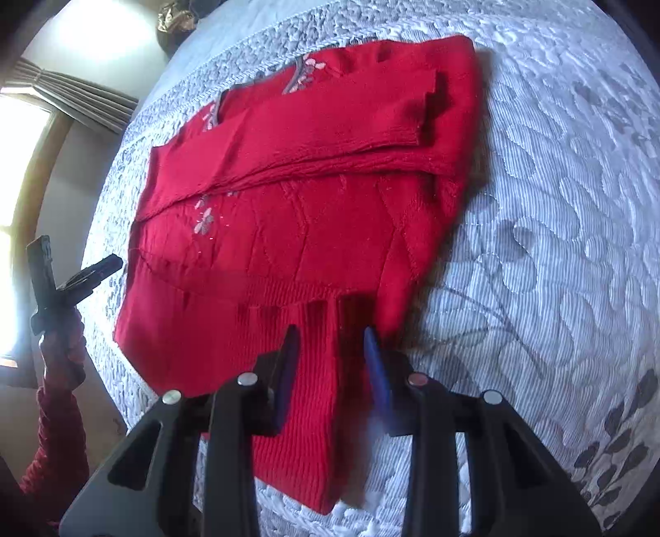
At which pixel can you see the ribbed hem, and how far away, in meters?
(314, 395), 0.140 meters

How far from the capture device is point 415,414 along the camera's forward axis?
2.57 inches

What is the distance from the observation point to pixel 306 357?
14.9 cm

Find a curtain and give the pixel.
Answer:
[75,100]

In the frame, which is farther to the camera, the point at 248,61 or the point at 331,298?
the point at 248,61

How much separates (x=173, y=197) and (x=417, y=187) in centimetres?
30.3

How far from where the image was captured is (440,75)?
0.134 metres

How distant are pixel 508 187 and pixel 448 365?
10.3 centimetres

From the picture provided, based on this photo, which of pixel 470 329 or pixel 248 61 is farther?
pixel 248 61

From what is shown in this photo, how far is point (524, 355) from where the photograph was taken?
3.66 inches

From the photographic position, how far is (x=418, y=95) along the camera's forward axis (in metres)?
0.139

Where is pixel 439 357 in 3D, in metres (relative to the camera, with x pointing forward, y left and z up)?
(0.117, -0.056, -0.045)

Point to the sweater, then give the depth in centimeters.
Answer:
(314, 197), 17.6 centimeters

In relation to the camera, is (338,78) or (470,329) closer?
(470,329)

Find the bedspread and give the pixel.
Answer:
(557,206)

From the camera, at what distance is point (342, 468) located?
0.409 ft

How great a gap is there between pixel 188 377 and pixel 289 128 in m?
0.256

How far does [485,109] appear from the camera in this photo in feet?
0.400

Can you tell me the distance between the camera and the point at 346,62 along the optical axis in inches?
7.62

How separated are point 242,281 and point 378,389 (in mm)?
147

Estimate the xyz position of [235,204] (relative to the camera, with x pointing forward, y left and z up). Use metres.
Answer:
(0.224, 0.091, 0.064)
